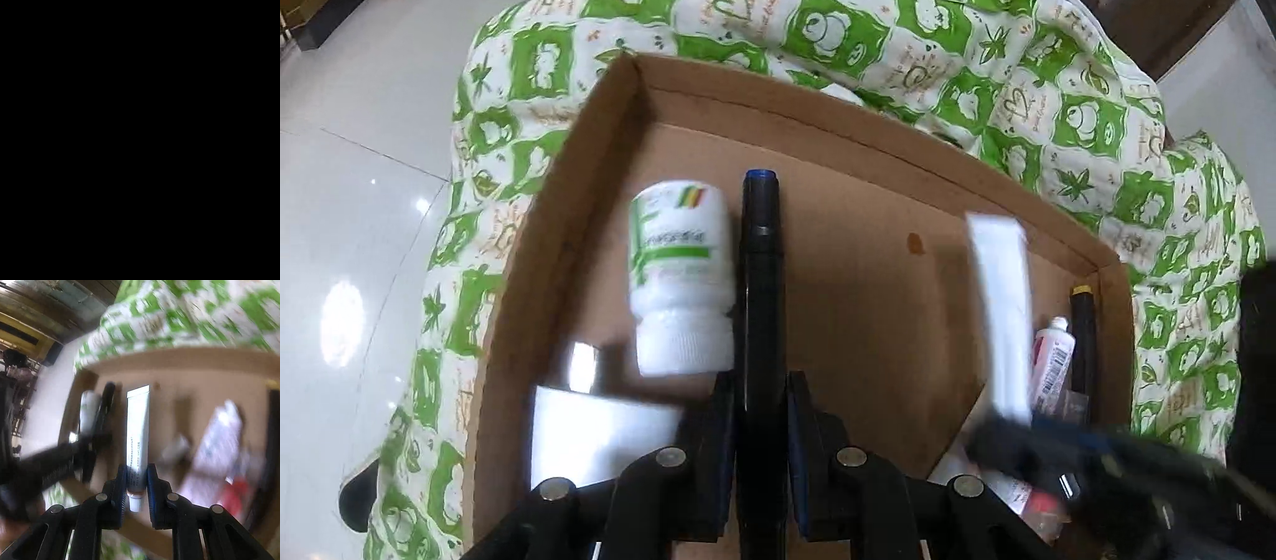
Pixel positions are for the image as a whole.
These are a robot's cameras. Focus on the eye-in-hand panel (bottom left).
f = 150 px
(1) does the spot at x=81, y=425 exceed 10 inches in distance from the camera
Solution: no
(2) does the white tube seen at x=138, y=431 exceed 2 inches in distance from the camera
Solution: yes
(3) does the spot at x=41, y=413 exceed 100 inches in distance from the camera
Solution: no
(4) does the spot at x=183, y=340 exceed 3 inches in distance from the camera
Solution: yes
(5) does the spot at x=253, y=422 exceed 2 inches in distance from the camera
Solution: yes
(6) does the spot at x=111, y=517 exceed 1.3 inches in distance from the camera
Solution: yes
